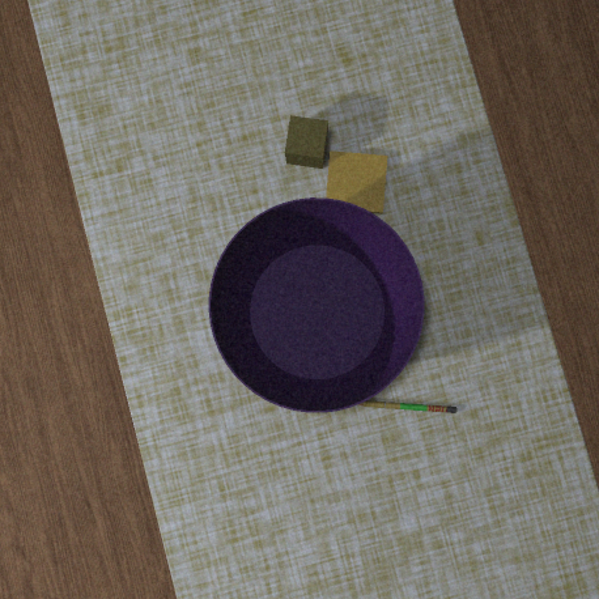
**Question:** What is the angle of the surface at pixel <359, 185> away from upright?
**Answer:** 90 degrees

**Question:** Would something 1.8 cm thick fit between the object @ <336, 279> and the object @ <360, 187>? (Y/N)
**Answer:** Y

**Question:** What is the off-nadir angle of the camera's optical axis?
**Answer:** 5 degrees

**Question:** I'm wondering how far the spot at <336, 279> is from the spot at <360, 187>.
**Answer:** 11.2 cm

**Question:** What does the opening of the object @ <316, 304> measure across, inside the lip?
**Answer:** 21.2 cm

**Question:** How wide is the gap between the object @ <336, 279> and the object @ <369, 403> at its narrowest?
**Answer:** 3.1 cm

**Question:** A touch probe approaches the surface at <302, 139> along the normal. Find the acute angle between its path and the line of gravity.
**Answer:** 0 degrees

